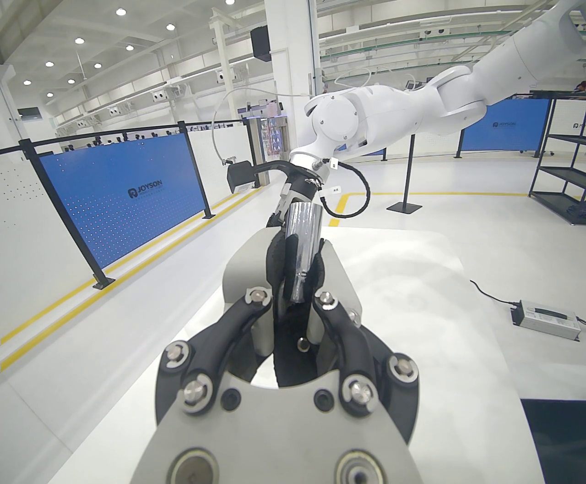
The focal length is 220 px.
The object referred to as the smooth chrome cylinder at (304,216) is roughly 0.05 meters long.
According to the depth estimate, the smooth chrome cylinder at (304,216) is 0.12 meters from the camera.
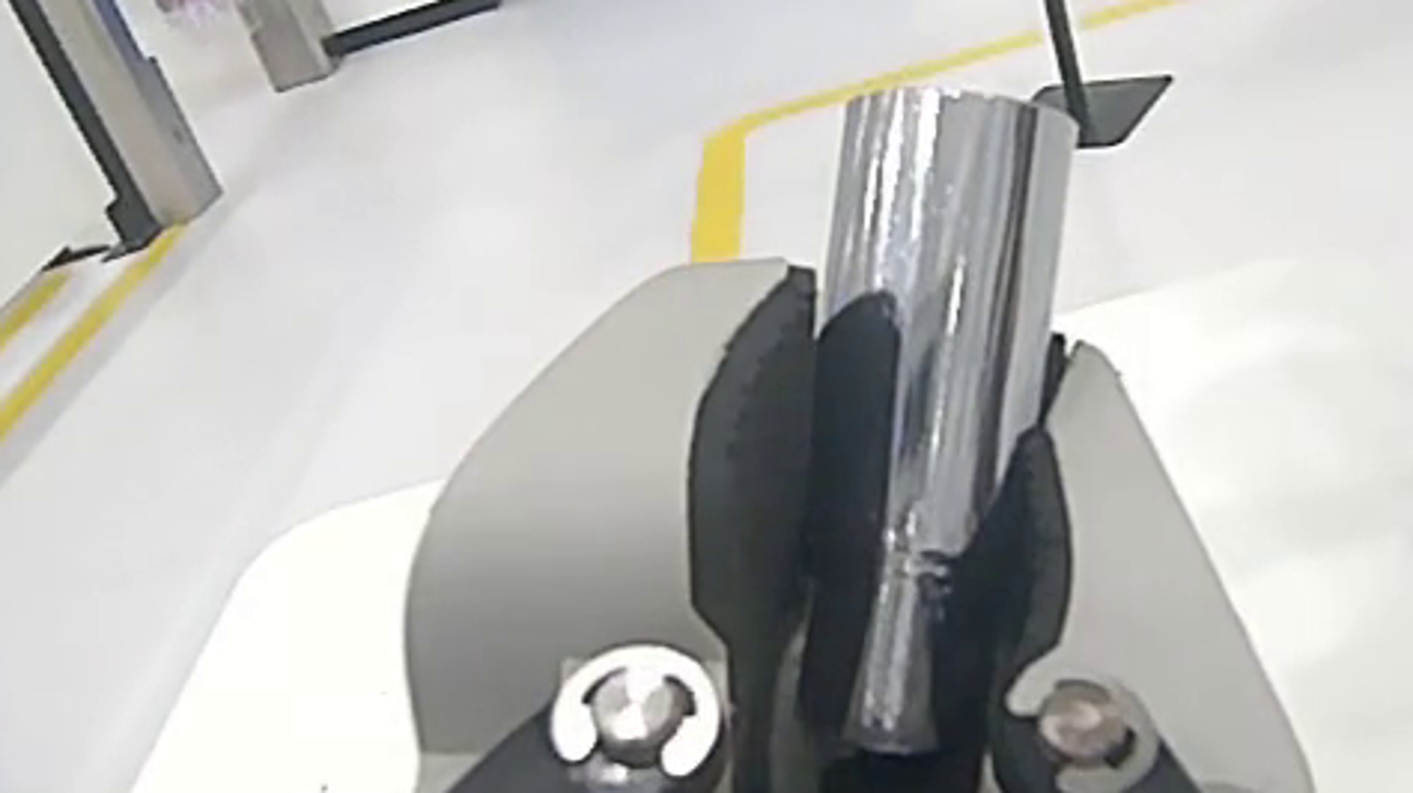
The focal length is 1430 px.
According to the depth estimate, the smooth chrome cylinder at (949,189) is 0.11 meters from the camera.
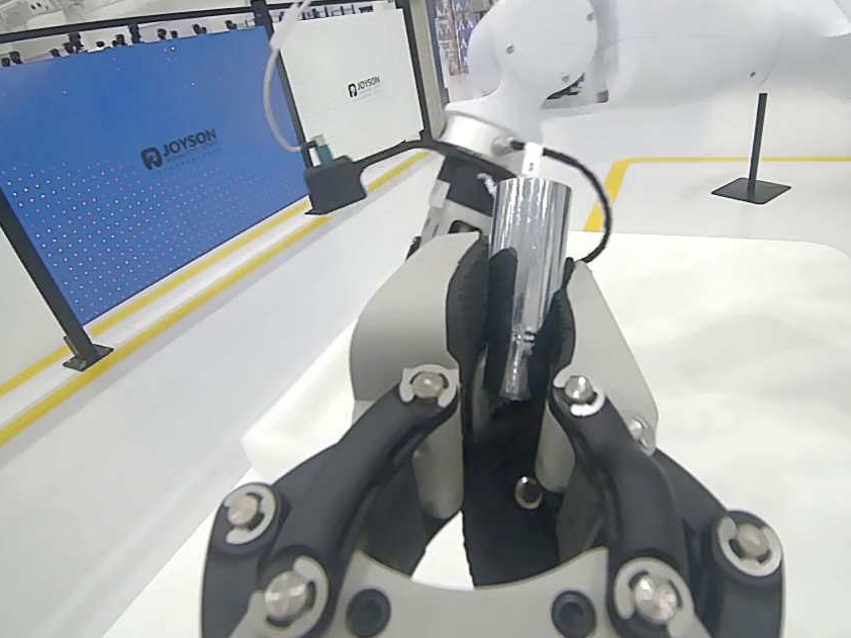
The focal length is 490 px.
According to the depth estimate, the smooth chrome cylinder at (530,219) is 0.12 meters from the camera.
